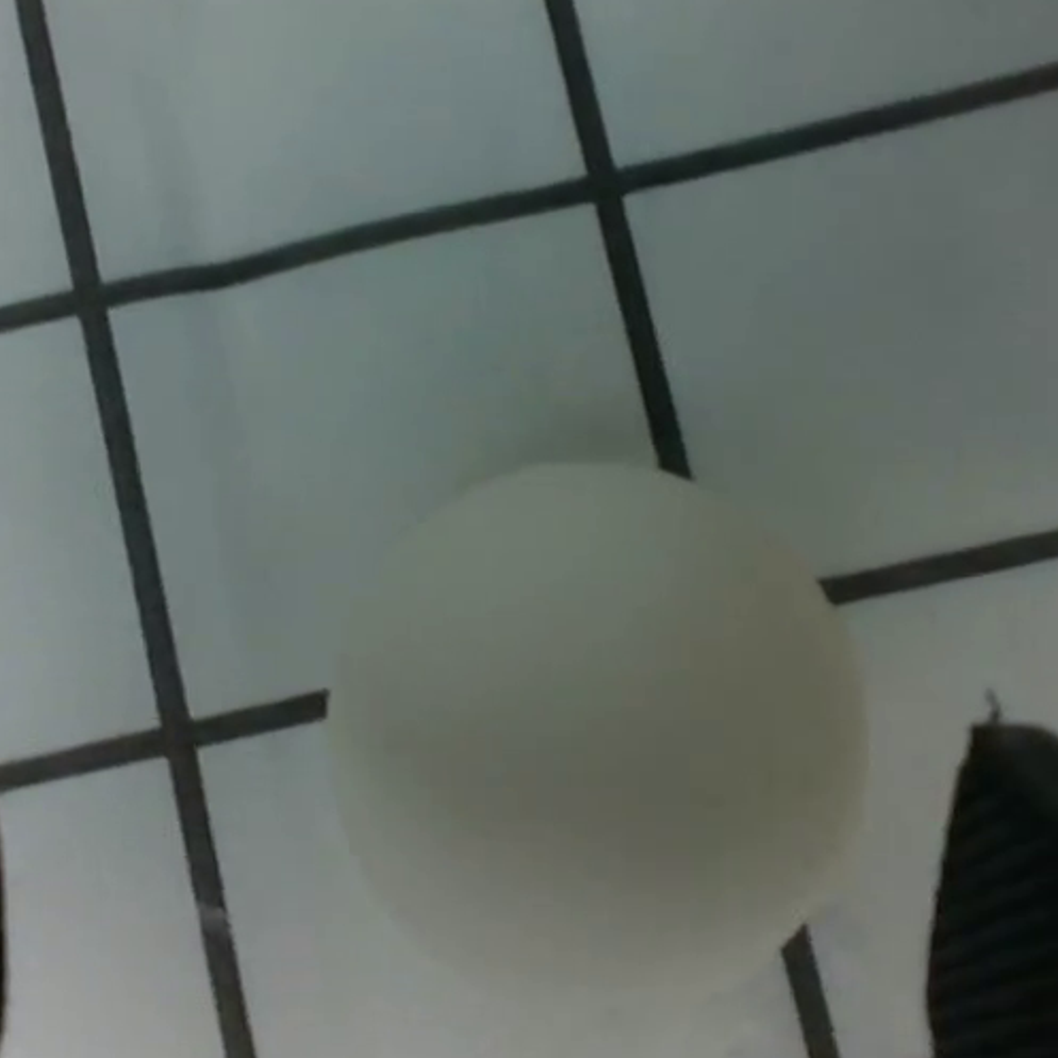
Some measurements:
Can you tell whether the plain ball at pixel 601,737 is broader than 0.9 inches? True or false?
True.
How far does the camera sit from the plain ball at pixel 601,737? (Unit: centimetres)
14.4 centimetres.
